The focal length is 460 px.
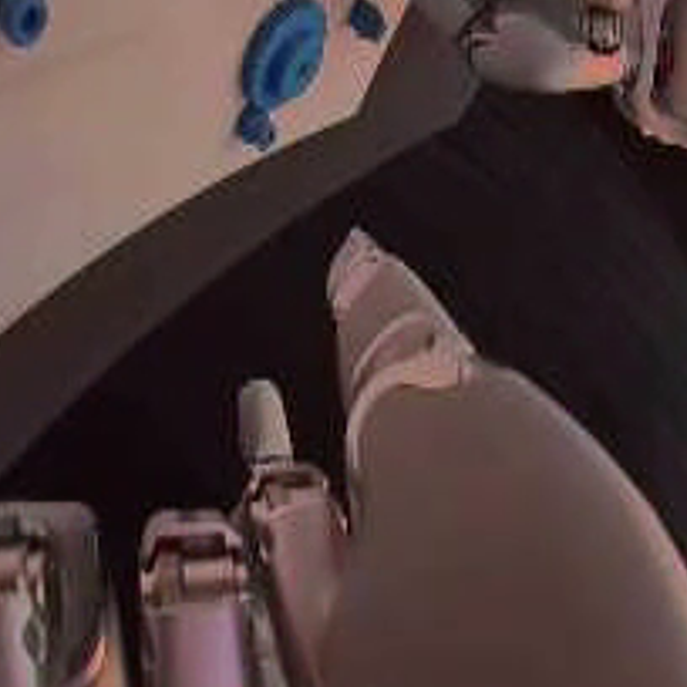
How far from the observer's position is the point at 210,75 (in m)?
0.231

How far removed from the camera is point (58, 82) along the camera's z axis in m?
0.150

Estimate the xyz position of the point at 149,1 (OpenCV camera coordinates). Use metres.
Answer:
(-0.078, -0.113, 0.162)

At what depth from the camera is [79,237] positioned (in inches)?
8.72

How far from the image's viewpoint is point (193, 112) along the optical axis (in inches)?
9.44

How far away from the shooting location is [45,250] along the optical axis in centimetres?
20.2

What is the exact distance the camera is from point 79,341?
28.5 centimetres

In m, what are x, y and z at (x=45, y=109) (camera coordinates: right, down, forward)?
(-0.115, -0.078, 0.153)

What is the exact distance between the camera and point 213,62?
0.225 meters

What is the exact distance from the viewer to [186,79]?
21.7 cm

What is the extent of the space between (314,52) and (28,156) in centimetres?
16.9

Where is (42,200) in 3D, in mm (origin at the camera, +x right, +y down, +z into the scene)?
(-135, -57, 181)

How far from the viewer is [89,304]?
272mm
